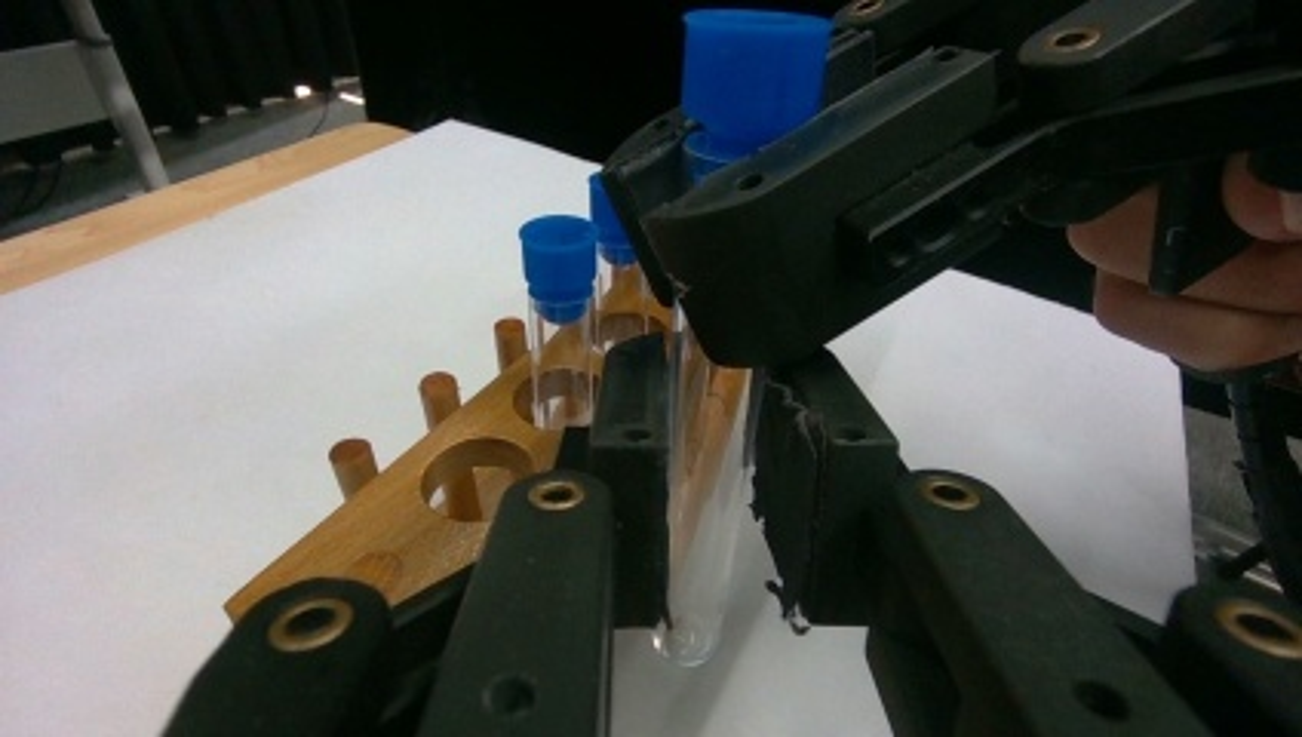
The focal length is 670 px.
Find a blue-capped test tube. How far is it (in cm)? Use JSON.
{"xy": [557, 237], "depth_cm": 13.9}
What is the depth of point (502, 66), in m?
1.257
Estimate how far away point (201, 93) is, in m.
1.951
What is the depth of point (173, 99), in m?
1.879
